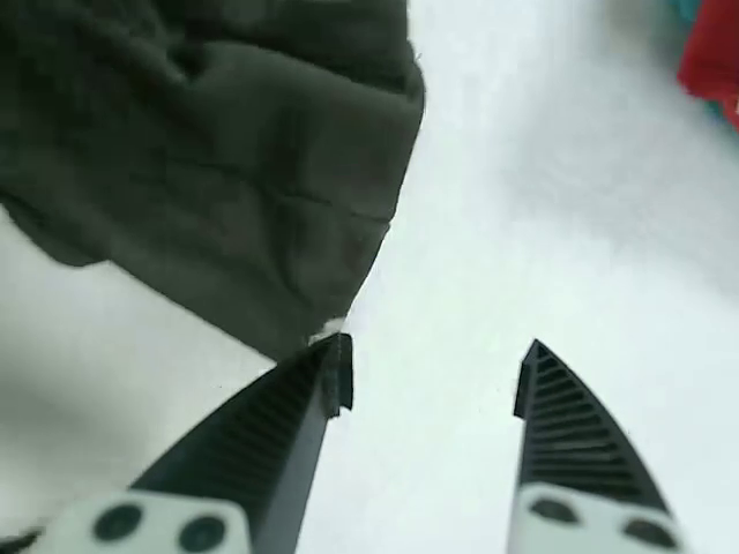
how far is the spot at (239, 441) from the spot at (382, 382) in real life
Tell me briefly.
approx 113 mm
What's the range from the camera to the spot at (382, 382)? Tell me briefly.
Somewhere near 201 mm.
Which sits further from the lens, the spot at (260, 279) or the spot at (239, 441)? Tell me briefly.
Looks like the spot at (260, 279).
how far is it the spot at (293, 259) to the spot at (169, 516)
Tell me briefly.
I'd say 116 mm.
